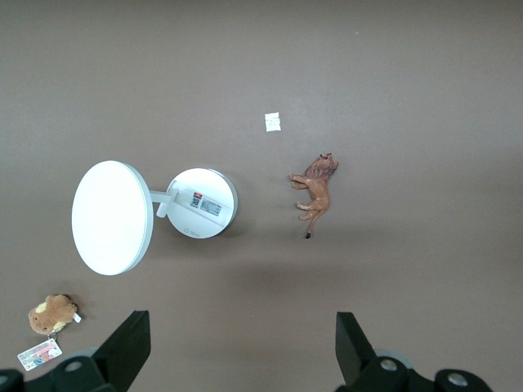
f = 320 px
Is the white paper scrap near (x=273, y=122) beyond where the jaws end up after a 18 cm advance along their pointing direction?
yep

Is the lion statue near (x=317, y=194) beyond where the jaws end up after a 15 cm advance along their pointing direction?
yep

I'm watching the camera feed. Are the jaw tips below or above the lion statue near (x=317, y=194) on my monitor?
below

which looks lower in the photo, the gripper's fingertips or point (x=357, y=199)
the gripper's fingertips

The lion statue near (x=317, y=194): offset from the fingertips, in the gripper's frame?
right by 9.7 cm, then up by 3.9 cm, then forward by 36.1 cm

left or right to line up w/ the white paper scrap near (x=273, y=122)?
right

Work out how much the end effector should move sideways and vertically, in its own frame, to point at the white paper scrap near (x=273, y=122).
right by 2.5 cm, then up by 15.8 cm

